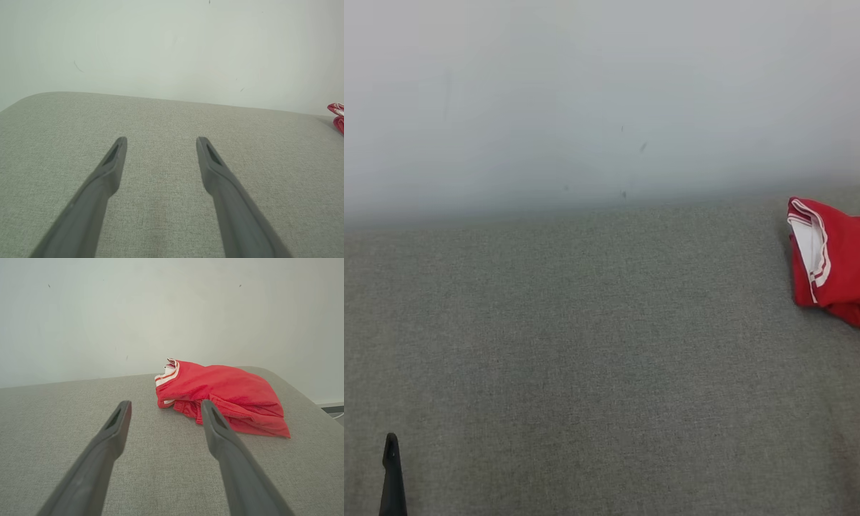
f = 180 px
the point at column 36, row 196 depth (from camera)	181 millimeters
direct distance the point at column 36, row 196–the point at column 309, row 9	760 millimeters
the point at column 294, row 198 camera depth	230 millimeters
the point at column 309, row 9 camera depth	492 millimeters
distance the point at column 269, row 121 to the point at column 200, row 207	294 millimeters
